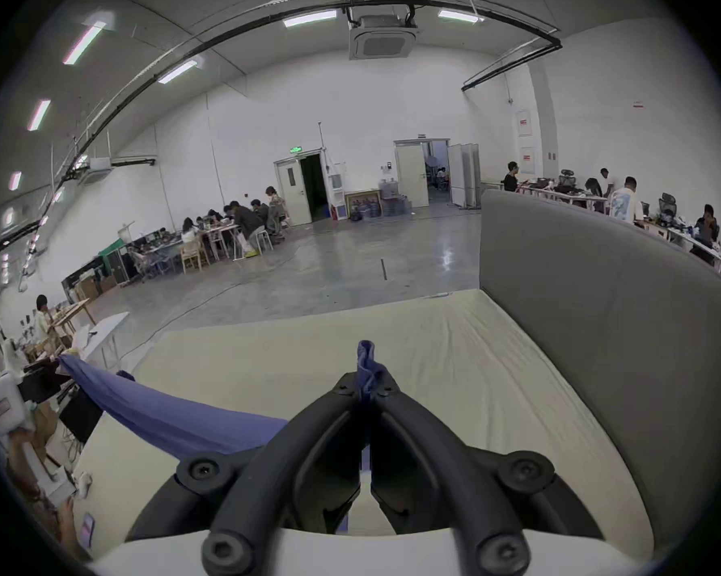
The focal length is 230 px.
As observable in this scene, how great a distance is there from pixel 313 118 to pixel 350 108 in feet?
3.56

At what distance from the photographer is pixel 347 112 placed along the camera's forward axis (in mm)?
5340

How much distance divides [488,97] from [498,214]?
8091 millimetres

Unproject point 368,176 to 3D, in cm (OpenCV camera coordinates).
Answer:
(24.2, -327.8, 626.6)

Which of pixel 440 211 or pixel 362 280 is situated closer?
pixel 362 280

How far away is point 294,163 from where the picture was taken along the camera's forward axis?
5.96 m

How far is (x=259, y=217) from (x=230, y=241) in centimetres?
115.5

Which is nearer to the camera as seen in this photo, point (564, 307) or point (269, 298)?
point (564, 307)

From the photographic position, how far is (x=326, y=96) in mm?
5057

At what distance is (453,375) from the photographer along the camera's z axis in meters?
0.67

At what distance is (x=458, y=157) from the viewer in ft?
17.53

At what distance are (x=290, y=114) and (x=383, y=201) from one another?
382.1 cm

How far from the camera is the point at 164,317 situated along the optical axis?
8.267ft

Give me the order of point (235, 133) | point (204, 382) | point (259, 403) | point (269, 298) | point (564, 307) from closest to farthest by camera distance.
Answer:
point (564, 307) → point (259, 403) → point (204, 382) → point (269, 298) → point (235, 133)

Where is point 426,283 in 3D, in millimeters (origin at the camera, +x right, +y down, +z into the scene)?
(683, -46, 2307)

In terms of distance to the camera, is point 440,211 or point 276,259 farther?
point 440,211

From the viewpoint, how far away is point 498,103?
5.05 m

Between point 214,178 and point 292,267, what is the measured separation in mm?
5340

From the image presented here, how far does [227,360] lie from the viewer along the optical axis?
895 mm

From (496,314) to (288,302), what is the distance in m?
2.02

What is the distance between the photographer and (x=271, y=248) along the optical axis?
480.0cm

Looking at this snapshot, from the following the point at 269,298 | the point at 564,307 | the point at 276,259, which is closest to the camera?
the point at 564,307

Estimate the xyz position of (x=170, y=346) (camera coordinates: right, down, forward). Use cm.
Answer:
(-111.6, 35.1, 102.9)
